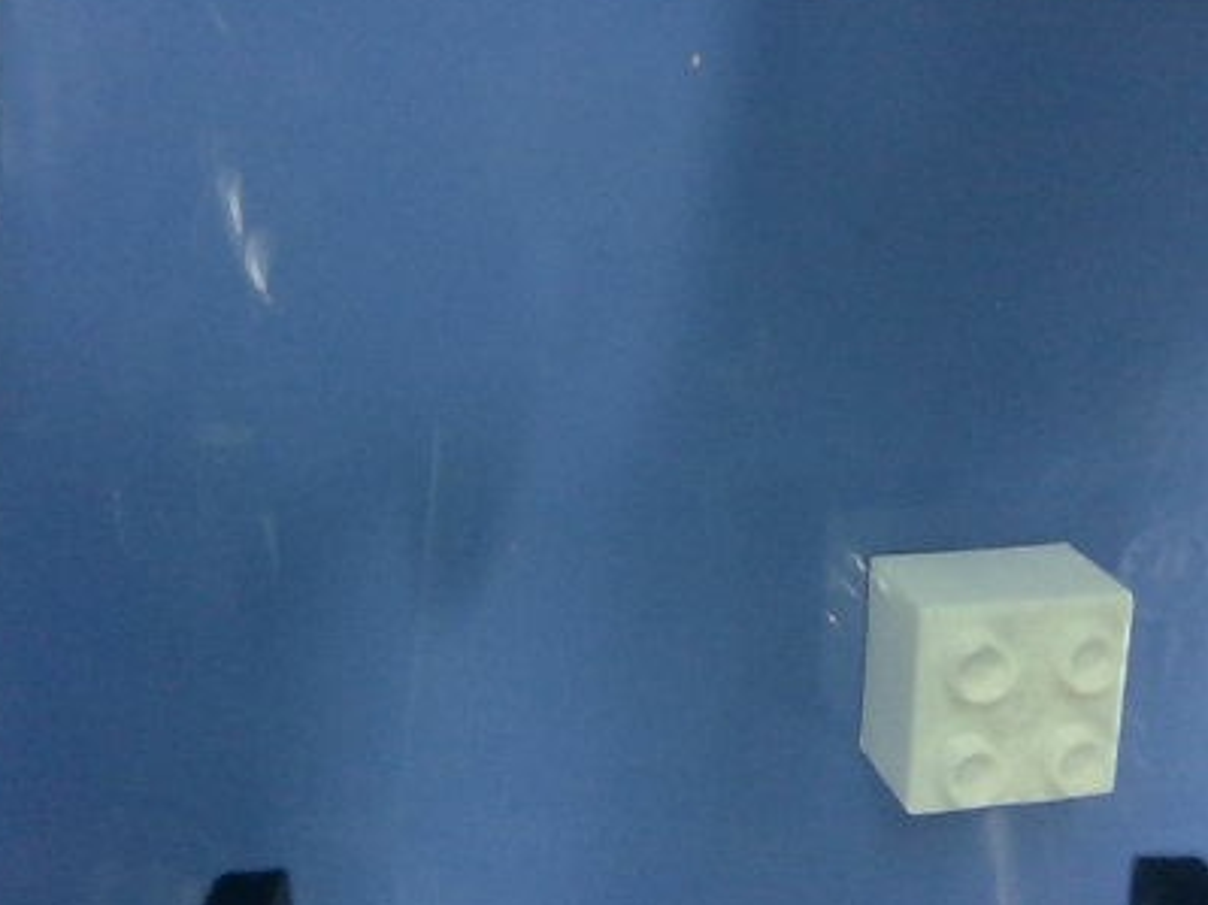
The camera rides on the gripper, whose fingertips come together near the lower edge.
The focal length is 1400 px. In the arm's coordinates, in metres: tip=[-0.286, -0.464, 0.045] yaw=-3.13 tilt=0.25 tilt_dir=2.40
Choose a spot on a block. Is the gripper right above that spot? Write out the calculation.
Block: pixel (997, 649)
Spot straight below the gripper: (619, 704)
Error right in the picture ≈ 0.047 m
Error up in the picture ≈ 0.014 m
Picture right, in the arm's axes = (cos(yaw), sin(yaw)) = (cos(-3.13), sin(-3.13)) = (-1.000, -0.012)
Picture up, in the arm's axes = (-sin(yaw), cos(yaw)) = (0.012, -1.000)
Move = error right × picture right + error up × picture up = 0.047 × (-1.000, -0.012) + 0.014 × (0.012, -1.000) = (-0.047, -0.015) m
Goal = tip + move = (-0.286, -0.464) + (-0.047, -0.015) = (-0.333, -0.479) m
Distance to move = √((-0.047)² + (-0.015)²) = 0.049 m
Lined up (within 0.02 m)? 0.049 ≥ 0.02, so no
